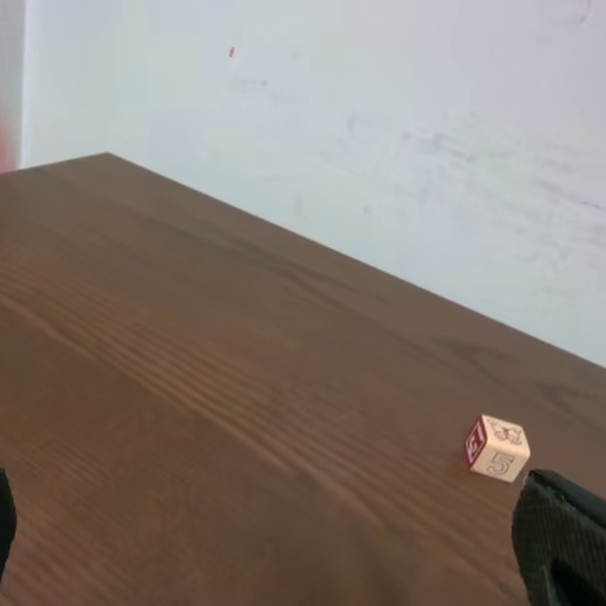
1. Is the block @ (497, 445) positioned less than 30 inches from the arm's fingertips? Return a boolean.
true
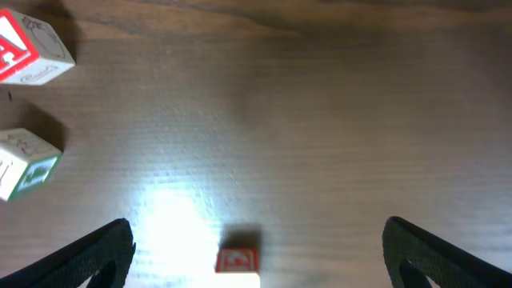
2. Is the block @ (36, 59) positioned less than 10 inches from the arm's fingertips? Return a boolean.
true
